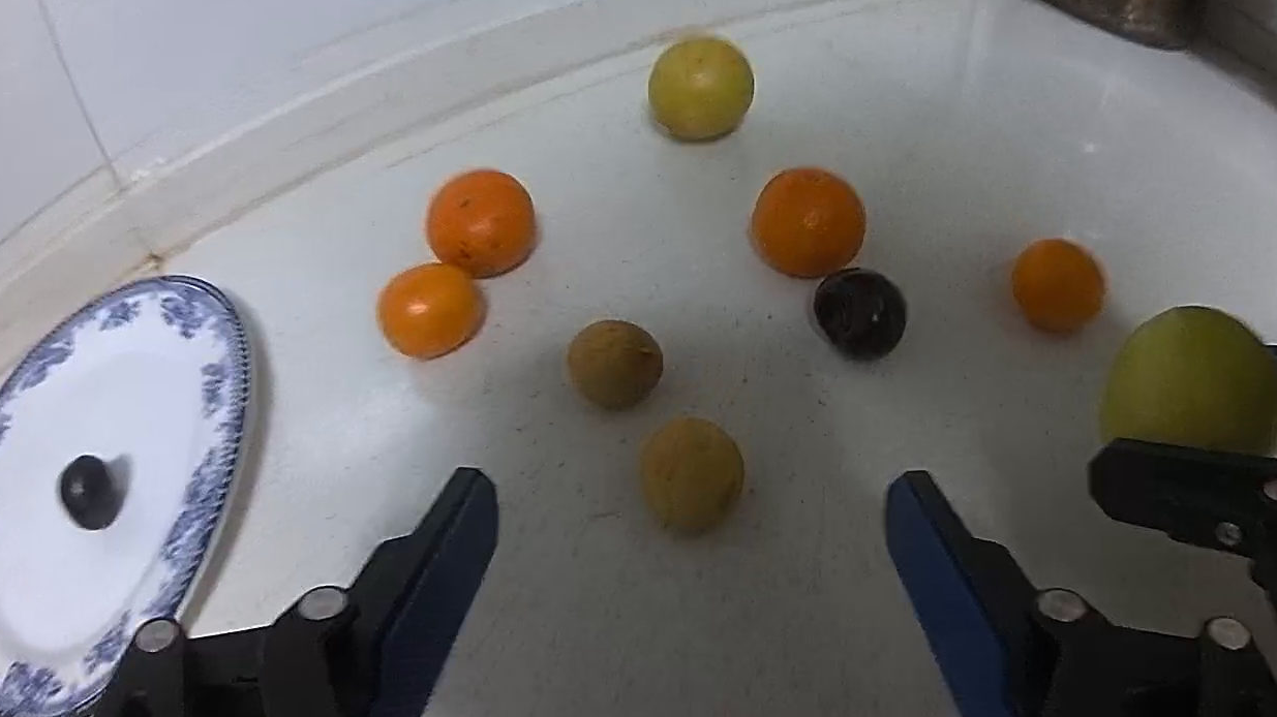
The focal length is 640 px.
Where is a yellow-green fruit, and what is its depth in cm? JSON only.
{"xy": [701, 88], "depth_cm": 26.7}
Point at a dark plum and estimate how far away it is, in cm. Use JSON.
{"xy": [859, 312], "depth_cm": 18.7}
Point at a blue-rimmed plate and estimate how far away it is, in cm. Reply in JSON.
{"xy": [171, 397], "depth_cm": 18.7}
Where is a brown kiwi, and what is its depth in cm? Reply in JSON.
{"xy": [691, 474], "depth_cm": 15.2}
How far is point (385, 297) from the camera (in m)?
0.192
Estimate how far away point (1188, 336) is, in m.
0.104
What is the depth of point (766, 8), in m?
0.411
